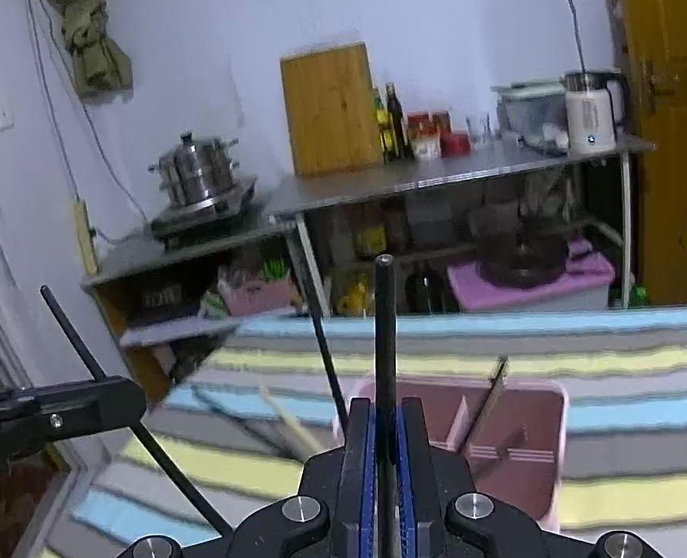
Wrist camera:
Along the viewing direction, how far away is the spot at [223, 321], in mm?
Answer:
1461 mm.
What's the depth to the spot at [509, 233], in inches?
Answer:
62.5 in from the camera.
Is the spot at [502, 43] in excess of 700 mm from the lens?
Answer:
Yes.
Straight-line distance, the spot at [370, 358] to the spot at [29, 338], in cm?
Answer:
I get 109.0 cm.
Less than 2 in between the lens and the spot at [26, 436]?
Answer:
No.
